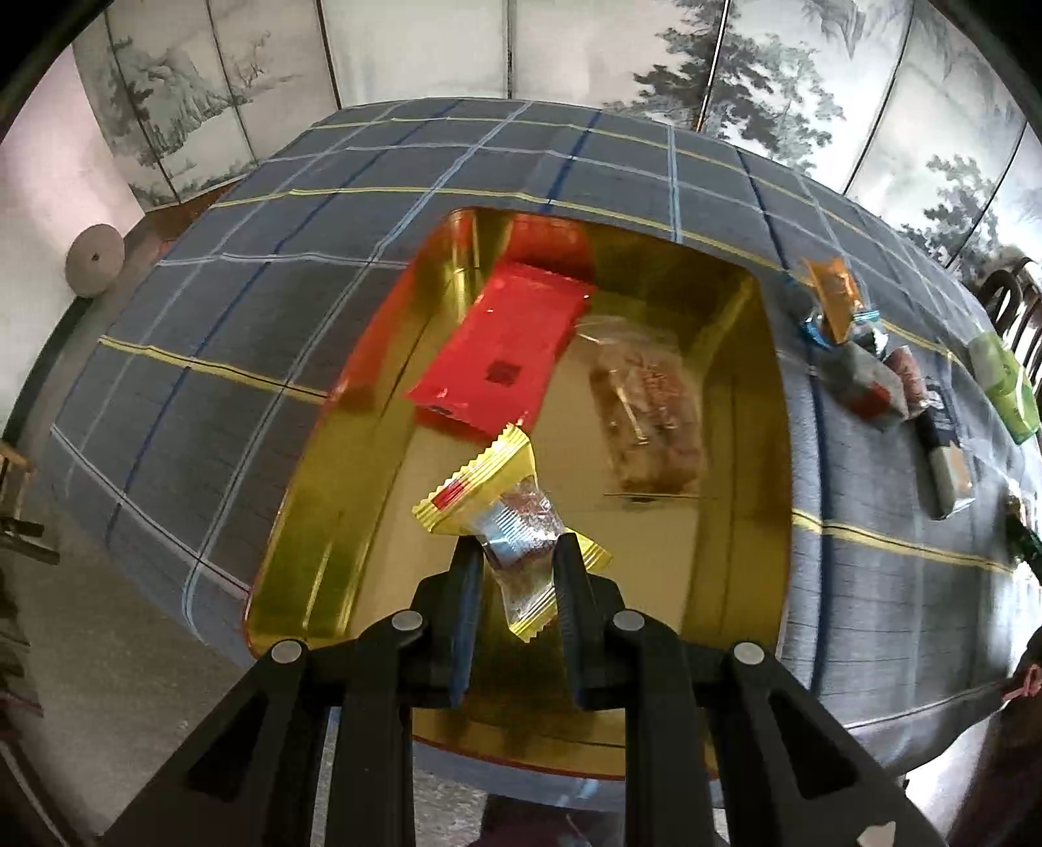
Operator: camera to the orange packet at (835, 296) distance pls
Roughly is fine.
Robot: 21 cm
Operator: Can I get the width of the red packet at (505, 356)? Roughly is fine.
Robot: 5 cm
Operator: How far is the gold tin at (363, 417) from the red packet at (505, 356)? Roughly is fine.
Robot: 7 cm
